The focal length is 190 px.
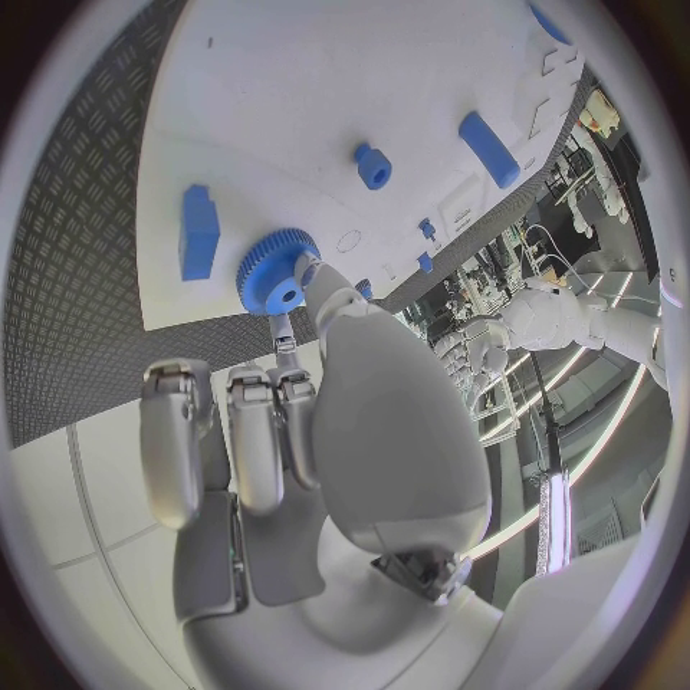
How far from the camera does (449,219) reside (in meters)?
0.202

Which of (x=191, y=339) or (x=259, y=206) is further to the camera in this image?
(x=191, y=339)

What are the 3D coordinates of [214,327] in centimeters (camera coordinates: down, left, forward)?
(-1.3, 10.7, 14.9)

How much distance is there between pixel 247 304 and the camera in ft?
0.385

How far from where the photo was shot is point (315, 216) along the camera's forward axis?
0.108 m

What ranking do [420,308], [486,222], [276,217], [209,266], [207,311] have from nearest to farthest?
[209,266], [276,217], [207,311], [486,222], [420,308]

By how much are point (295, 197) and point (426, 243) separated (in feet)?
0.721

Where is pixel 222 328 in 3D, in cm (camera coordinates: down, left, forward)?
(-1.2, 10.6, 15.9)

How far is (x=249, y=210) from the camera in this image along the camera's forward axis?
0.078m

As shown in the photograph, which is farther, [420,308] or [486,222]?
[420,308]

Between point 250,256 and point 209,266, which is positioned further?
point 250,256

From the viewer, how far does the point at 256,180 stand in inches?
2.65

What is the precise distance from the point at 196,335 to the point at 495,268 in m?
0.978

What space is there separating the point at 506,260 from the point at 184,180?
92.8cm

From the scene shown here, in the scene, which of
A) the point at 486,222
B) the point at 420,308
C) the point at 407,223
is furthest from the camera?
the point at 420,308

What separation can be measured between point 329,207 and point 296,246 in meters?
0.028

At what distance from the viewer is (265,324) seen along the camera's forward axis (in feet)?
0.669

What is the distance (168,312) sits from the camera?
0.094m

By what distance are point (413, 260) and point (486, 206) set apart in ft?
0.459

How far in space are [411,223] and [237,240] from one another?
0.167 metres

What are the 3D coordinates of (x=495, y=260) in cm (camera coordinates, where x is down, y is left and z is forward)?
(-29.0, -67.4, 64.5)

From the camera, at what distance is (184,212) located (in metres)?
0.049

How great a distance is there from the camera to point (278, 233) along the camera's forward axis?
105mm
